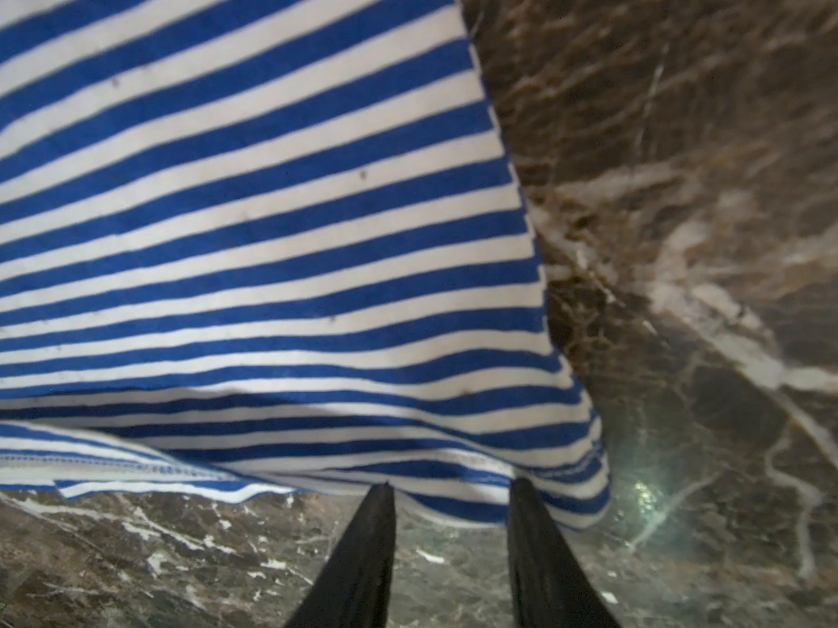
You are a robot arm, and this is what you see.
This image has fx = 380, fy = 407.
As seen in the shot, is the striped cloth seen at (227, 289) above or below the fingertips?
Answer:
Above.
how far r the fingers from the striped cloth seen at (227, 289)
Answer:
75 millimeters.
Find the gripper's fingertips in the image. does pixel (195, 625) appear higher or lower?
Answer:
Lower.
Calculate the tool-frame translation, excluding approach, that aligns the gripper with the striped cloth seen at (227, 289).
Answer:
Left: 56 millimeters, up: 45 millimeters.
